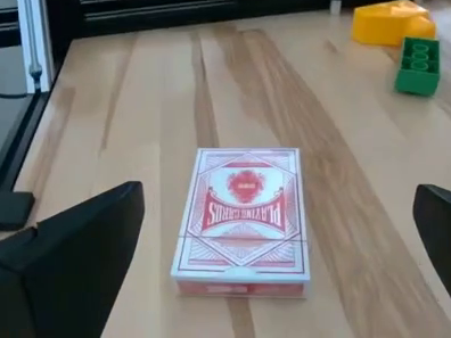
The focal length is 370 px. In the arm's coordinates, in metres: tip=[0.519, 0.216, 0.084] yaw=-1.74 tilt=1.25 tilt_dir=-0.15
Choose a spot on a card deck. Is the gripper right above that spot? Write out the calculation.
Card deck: pixel (244, 222)
Going straight down, the gripper lands: below the picture
Error right in the picture ≈ -0.017 m
Error up in the picture ≈ 0.053 m
Picture right, in the arm's axes = (cos(yaw), sin(yaw)) = (cos(-1.74), sin(-1.74)) = (-0.168, -0.986)
Picture up, in the arm's axes = (-sin(yaw), cos(yaw)) = (0.986, -0.168)
Move = error right · picture right + error up · picture up = -0.017 · (-0.168, -0.986) + 0.053 · (0.986, -0.168) = (0.055, 0.008) m
Target = tip + move = (0.519, 0.216) + (0.055, 0.008) = (0.574, 0.224) m
Distance to move = √(0.055² + 0.008²) = 0.056 m
Lined up (within 0.02 m)? 0.056 ≥ 0.02, so no
